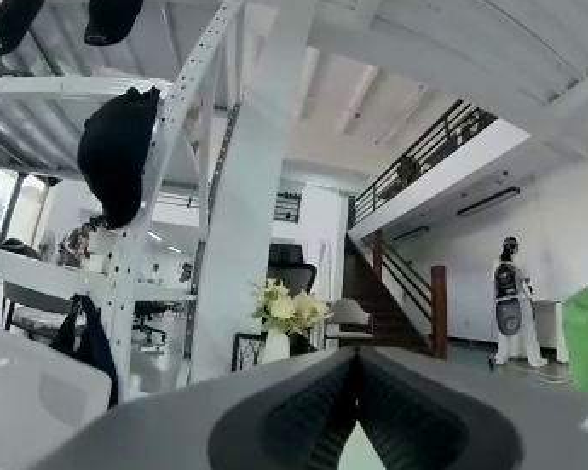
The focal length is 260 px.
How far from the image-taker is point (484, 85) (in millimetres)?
1514

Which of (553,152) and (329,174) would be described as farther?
(329,174)

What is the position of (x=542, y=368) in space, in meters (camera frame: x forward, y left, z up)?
(1.738, -2.502, -1.490)

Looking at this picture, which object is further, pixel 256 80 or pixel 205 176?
pixel 256 80

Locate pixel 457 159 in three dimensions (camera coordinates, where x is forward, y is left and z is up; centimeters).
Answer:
(283.2, -210.8, 101.0)

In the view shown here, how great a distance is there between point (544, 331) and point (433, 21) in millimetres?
3731

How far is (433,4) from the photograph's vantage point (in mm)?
1152

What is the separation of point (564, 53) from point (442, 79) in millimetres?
1115

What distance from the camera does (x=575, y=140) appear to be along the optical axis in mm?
1610

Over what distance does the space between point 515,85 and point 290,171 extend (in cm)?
547.9

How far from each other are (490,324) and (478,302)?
0.418 metres

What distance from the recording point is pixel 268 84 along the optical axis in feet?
3.497

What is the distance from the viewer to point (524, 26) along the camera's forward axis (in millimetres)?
1015

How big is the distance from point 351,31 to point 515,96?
1584 mm

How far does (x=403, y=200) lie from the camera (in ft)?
13.752

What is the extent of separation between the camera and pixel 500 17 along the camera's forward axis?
41.21 inches

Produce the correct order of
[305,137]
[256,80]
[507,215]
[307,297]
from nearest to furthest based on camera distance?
[307,297]
[256,80]
[507,215]
[305,137]

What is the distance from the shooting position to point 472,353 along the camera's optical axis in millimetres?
2898

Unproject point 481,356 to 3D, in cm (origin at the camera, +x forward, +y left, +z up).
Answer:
(267.6, -241.2, -170.2)

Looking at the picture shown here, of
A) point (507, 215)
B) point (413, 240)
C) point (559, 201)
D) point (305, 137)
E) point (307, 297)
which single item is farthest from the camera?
point (305, 137)

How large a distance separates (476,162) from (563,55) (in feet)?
5.165

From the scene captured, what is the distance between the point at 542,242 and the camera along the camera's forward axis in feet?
7.957

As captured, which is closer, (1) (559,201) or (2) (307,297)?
(2) (307,297)
